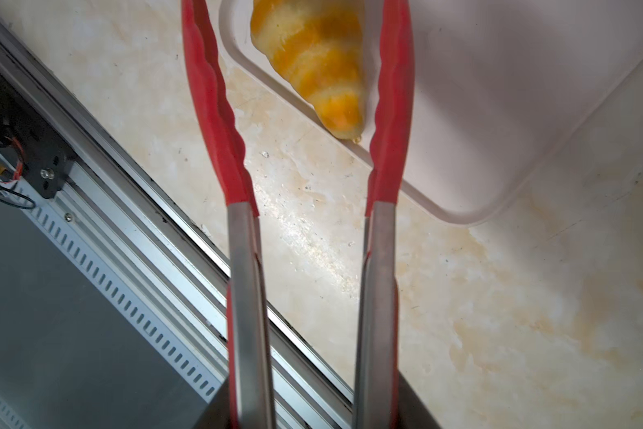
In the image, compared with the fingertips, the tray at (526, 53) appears higher.
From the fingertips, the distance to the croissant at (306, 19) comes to 0.19 metres.
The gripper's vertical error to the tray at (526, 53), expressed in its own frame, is 0.10 metres up.
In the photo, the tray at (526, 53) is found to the right of the gripper.
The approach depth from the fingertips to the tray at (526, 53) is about 0.16 metres.
